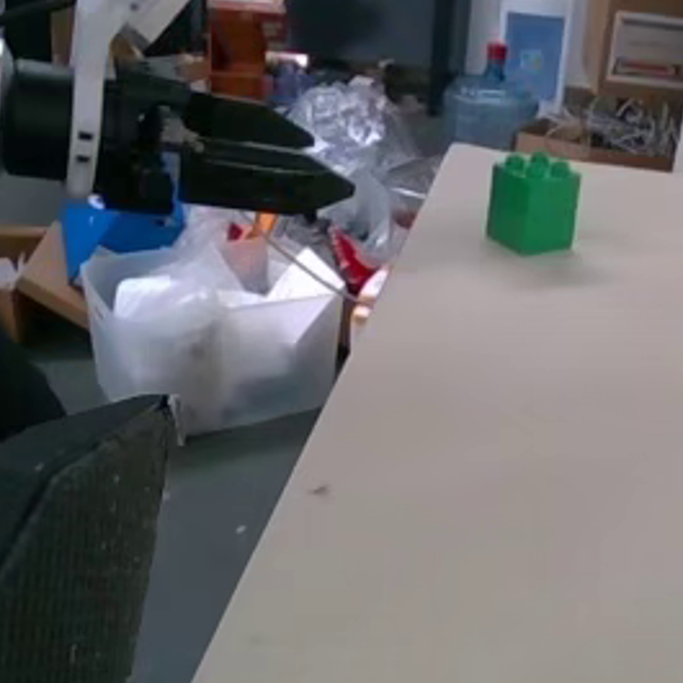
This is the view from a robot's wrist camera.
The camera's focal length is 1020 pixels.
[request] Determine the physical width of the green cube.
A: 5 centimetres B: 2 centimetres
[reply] A
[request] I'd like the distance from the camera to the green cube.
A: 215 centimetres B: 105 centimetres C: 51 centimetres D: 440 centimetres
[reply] C
